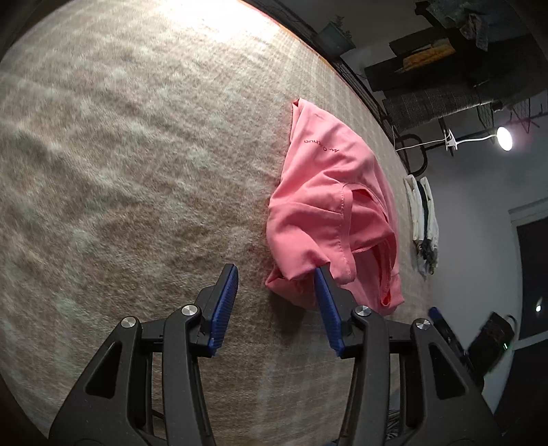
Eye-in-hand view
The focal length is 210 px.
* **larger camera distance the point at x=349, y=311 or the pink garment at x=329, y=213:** pink garment at x=329, y=213
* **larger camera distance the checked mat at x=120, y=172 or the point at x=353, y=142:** point at x=353, y=142
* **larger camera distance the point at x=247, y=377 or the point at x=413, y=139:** point at x=413, y=139
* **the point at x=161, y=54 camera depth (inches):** 5.2
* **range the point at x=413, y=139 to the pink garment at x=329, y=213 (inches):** 57.3
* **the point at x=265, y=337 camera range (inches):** 5.7
